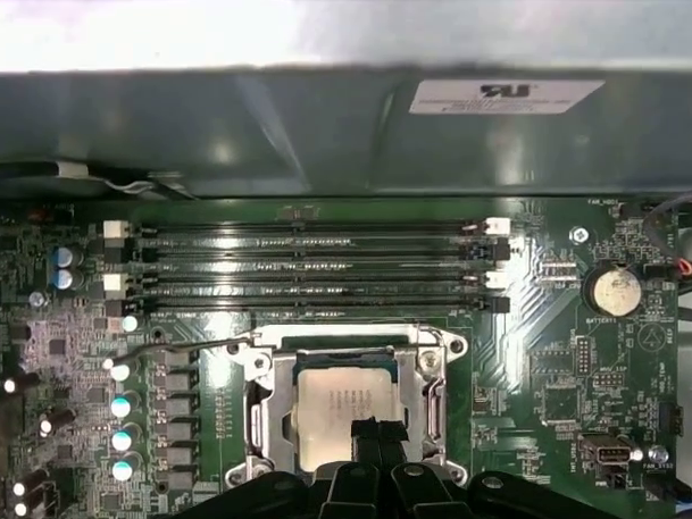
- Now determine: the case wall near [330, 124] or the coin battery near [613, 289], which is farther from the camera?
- the coin battery
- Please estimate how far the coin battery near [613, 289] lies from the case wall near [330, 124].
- 15.0 centimetres
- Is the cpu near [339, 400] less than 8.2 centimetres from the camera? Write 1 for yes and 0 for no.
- 0
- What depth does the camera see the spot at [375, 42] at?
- 6.9 centimetres
